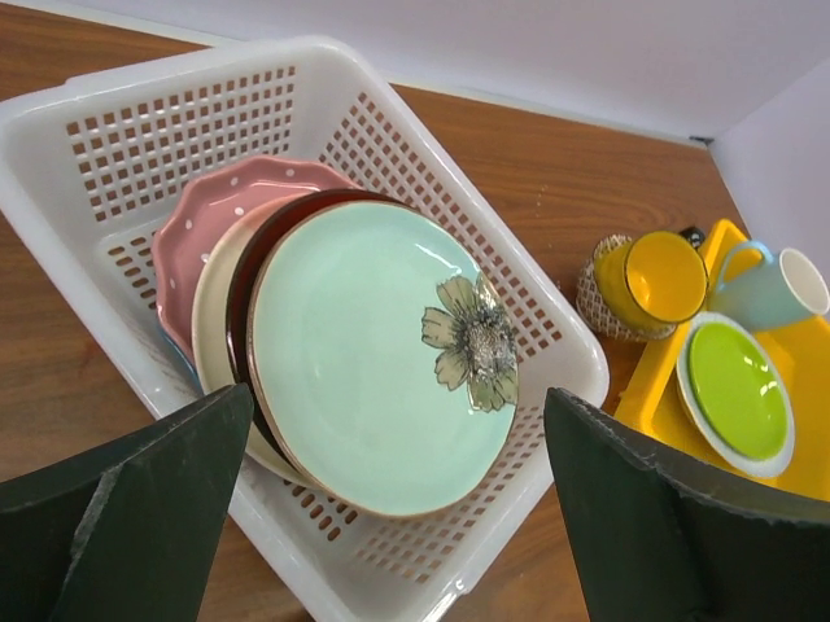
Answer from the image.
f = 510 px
Which half of the picture (right or left) would you mask so that the yellow mug stays visible?
left
Which side of the image has the yellow mug in it, right or left?
right
